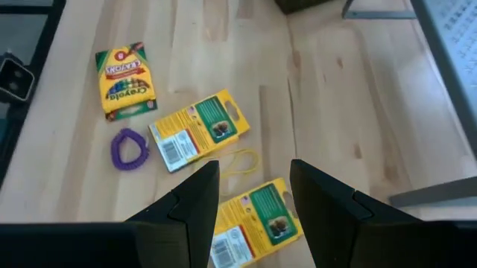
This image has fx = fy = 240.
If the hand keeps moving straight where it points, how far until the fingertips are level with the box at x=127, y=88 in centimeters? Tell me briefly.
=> 24 cm from the fingertips.
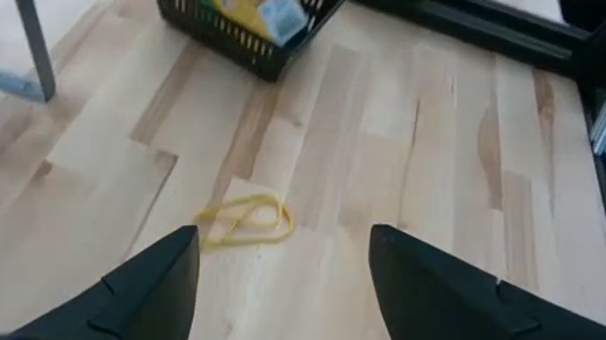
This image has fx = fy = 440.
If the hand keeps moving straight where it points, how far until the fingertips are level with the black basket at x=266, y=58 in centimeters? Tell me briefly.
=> 29 cm from the fingertips.
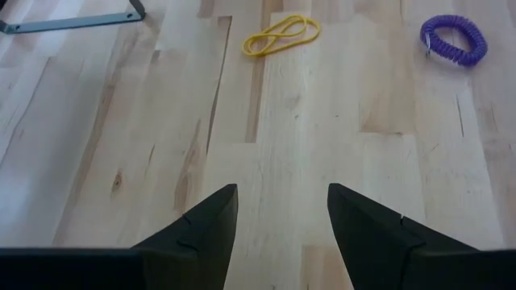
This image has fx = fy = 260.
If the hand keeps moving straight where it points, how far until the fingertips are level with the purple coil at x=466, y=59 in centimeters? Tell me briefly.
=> 13 cm from the fingertips.
